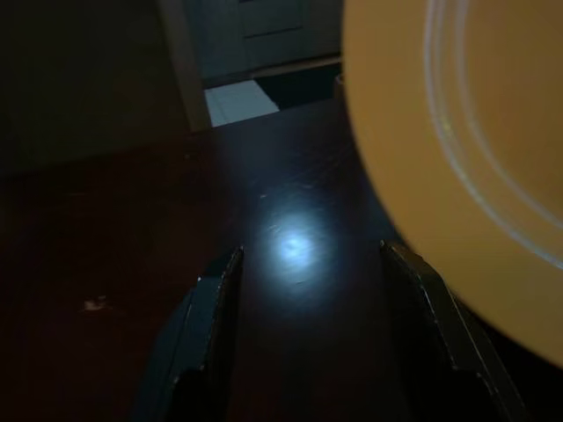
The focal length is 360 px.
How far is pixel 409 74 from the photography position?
15.1 centimetres

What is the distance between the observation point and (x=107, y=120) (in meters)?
0.884

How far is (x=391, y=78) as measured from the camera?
150 millimetres

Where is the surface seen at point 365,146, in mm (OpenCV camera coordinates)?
(33, -26, 145)

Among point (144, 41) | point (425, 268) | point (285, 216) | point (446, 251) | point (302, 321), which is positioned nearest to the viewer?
point (425, 268)

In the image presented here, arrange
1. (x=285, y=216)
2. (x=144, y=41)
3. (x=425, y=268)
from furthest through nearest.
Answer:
(x=144, y=41)
(x=285, y=216)
(x=425, y=268)

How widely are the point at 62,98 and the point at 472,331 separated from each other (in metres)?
1.021

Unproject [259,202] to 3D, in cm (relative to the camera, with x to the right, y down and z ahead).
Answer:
(-2.1, -0.6, 31.3)

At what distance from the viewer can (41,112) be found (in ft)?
2.840

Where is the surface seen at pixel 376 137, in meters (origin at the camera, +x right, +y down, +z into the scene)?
(0.037, -0.029, 0.146)

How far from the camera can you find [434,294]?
0.260 ft

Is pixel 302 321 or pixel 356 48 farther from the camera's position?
pixel 302 321

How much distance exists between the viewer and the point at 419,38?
0.151 m

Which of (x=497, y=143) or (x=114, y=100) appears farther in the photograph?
(x=114, y=100)

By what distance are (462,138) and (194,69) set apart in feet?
2.744

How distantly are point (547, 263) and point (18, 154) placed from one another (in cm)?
107.8

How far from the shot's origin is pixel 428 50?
151mm

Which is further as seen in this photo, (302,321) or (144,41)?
(144,41)

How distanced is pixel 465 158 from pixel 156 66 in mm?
873

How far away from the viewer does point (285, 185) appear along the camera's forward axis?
329 mm

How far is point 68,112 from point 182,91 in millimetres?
282

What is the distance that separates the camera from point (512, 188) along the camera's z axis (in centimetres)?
14.0
